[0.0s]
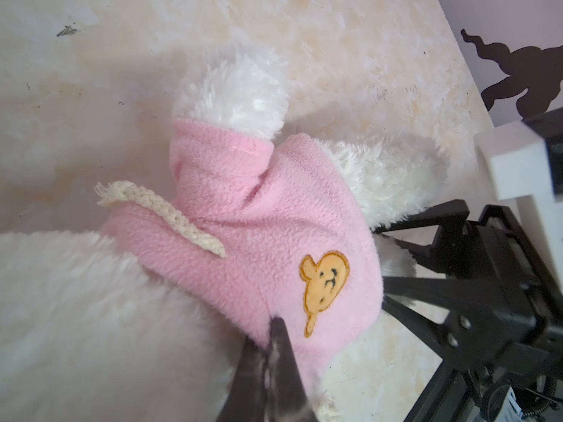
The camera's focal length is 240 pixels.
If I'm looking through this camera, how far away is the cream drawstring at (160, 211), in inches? 3.4 inches
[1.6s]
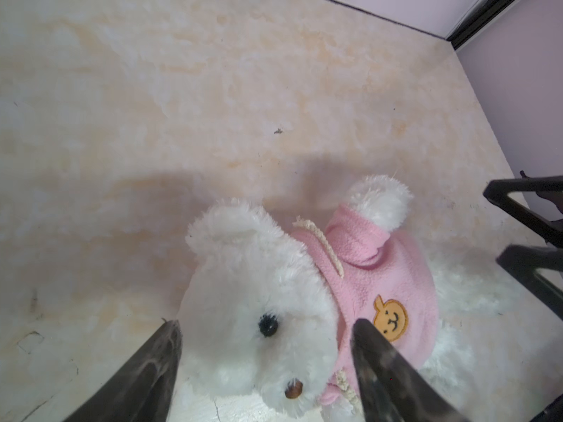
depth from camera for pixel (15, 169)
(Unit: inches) 7.3 inches
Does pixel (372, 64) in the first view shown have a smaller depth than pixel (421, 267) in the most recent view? no
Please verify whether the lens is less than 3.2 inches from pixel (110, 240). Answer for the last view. no
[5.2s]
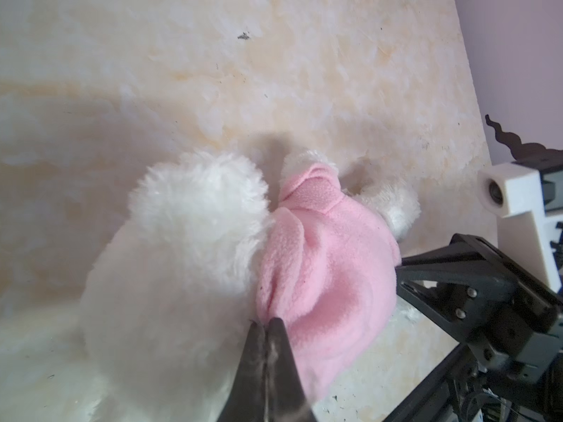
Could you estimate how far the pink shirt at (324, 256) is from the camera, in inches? 4.9 inches
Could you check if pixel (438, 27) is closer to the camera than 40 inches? yes
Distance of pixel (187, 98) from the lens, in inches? 7.6 inches
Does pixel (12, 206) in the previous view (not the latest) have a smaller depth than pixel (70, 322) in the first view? no
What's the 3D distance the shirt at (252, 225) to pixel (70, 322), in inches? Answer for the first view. 2.5 inches
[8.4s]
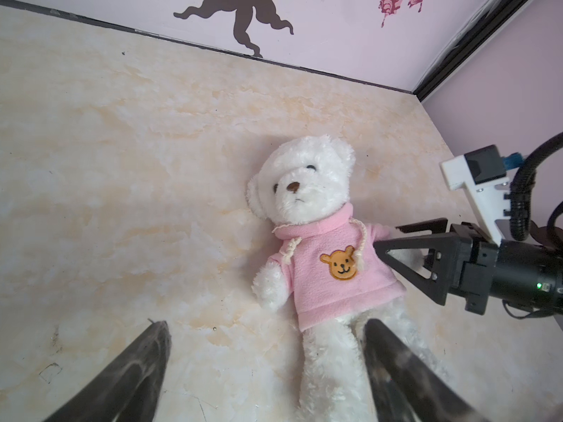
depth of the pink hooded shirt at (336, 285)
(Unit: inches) 10.2 inches
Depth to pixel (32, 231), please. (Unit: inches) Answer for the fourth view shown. 8.9 inches
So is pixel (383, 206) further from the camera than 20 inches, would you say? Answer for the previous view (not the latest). no
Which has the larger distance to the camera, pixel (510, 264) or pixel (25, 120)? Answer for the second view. pixel (25, 120)
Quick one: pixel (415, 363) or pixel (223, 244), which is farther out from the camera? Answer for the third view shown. pixel (415, 363)
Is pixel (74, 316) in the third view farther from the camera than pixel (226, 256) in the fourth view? no
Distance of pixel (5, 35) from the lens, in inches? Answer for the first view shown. 5.5 inches
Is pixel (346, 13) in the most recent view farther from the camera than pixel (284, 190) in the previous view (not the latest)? yes
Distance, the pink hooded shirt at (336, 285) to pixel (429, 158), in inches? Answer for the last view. 19.8 inches
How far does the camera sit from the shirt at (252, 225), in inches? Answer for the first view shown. 4.0 inches
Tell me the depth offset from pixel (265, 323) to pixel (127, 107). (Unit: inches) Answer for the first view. 3.4 inches
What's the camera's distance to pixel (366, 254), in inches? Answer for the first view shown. 5.2 inches
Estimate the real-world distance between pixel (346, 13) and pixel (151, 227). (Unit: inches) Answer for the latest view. 23.2 inches
